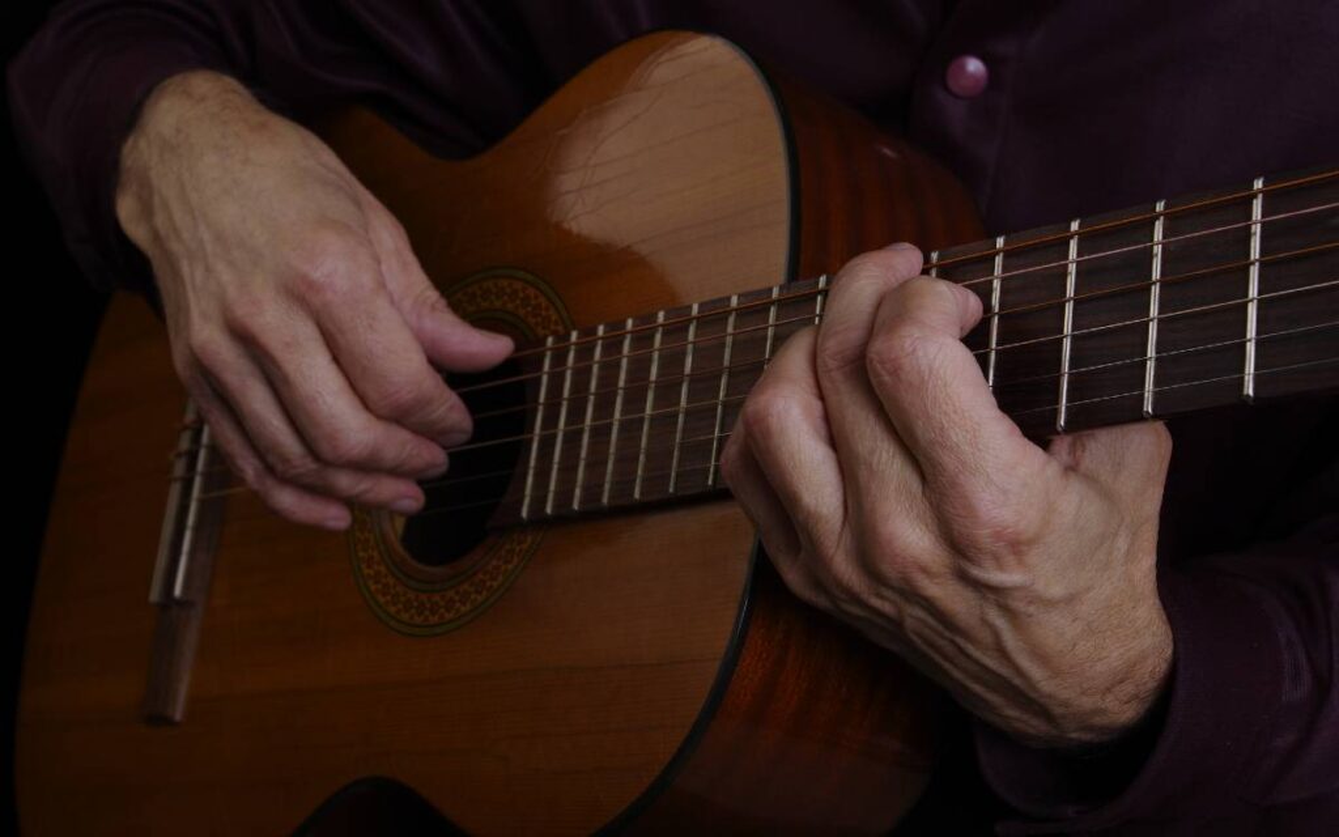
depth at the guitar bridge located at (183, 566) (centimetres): 85
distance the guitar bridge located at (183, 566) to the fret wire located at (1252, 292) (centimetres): 49
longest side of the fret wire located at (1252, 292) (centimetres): 6
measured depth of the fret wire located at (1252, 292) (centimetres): 53
